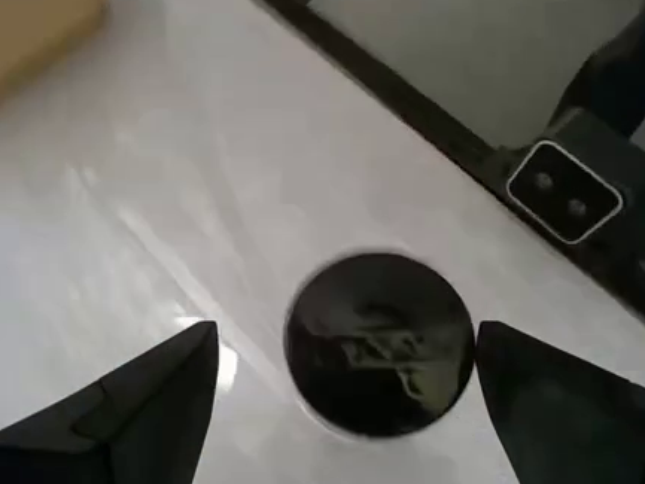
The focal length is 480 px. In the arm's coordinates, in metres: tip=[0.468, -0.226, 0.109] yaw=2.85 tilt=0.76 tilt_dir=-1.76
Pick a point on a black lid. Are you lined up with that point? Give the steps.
Black lid: at (380, 344)
Spot straight below the gripper: (353, 346)
Gap right in the image ≈ 0.007 m
Gap up in the image ≈ -0.001 m
Image right, in the arm's axes = (cos(yaw), sin(yaw)) = (cos(2.85), sin(2.85)) = (-0.958, 0.287)
Image up, in the arm's axes = (-sin(yaw), cos(yaw)) = (-0.287, -0.958)
Move = gap right × image right + gap up × image up = 0.007 × (-0.958, 0.287) + (-0.001) × (-0.287, -0.958) = (-0.006, 0.003) m
Target = tip + move = (0.468, -0.226) + (-0.006, 0.003) = (0.462, -0.223) m
Length of the move = √((-0.006)² + 0.003²) = 0.007 m
Lined up (within 0.02 m)? 0.007 < 0.02, so yes
